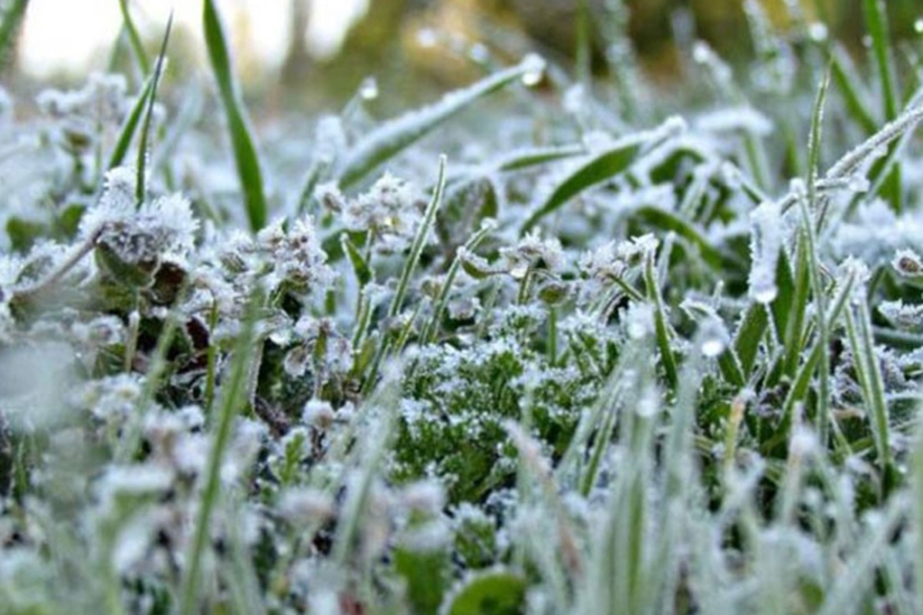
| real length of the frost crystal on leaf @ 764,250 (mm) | 15 |
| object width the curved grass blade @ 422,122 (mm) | 5 |
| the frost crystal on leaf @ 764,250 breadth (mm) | 4 |
